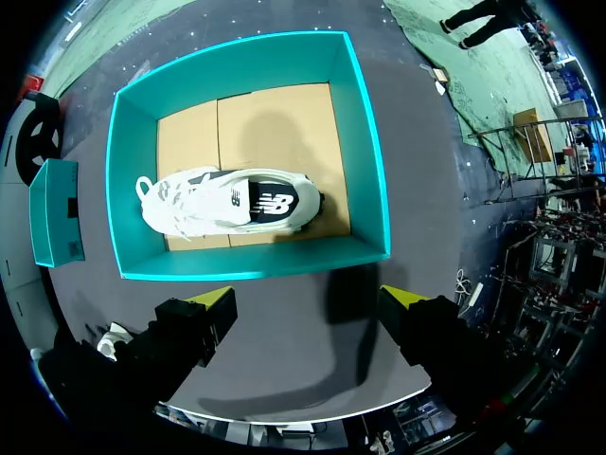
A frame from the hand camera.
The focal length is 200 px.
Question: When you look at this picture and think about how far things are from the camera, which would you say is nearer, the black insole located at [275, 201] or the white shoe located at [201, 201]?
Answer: the white shoe

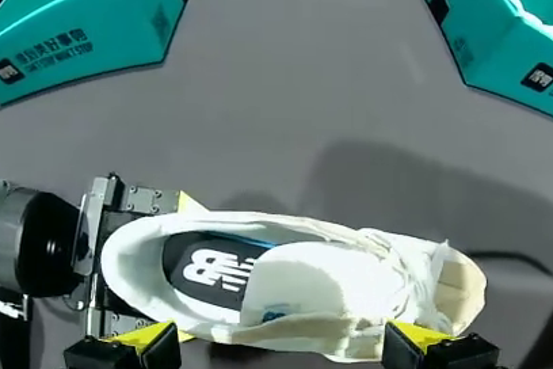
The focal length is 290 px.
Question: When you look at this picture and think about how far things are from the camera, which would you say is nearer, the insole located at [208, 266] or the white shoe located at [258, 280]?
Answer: the white shoe

